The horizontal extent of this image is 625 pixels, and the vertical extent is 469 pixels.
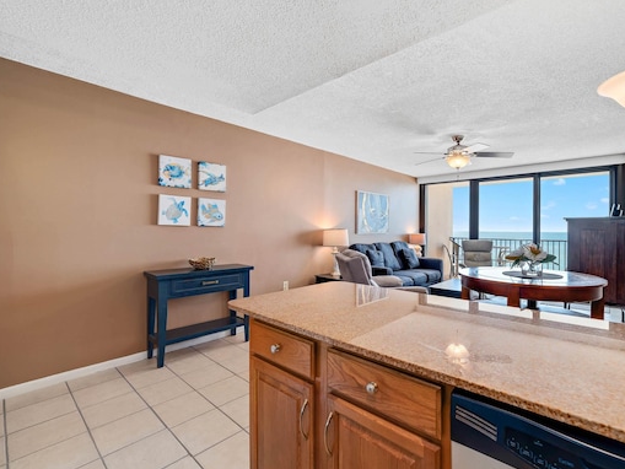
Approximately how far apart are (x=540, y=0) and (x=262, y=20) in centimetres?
146

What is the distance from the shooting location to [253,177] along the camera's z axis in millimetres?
3935

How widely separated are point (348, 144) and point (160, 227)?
265cm

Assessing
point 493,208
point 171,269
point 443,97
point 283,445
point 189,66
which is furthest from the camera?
point 493,208

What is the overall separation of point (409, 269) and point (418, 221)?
1838mm

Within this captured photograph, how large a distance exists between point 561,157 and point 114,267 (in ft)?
20.5

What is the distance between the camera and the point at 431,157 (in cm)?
500

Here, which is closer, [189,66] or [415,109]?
[189,66]

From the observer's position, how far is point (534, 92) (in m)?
2.54

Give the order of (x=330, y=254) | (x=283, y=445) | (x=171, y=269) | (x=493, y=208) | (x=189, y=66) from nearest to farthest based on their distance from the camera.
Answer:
(x=283, y=445), (x=189, y=66), (x=171, y=269), (x=330, y=254), (x=493, y=208)

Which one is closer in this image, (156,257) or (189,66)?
(189,66)

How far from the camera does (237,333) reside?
3.83 metres

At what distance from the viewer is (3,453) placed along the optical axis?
6.29 feet

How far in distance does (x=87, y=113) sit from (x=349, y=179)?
354cm

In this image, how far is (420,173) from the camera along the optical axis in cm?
644

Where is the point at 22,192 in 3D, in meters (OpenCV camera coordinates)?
(-2.13, -0.31, 2.56)

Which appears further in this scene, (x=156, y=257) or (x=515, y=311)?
(x=156, y=257)

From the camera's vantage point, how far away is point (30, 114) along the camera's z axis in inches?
102

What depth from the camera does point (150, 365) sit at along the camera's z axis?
3005 millimetres

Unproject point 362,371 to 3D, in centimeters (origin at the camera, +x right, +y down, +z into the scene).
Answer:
(16, 42, 95)

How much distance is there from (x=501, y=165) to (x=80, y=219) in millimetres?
6041

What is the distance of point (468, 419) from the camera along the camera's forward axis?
0.70 metres

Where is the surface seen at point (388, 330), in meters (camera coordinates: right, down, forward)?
(0.27, 0.33, 1.06)
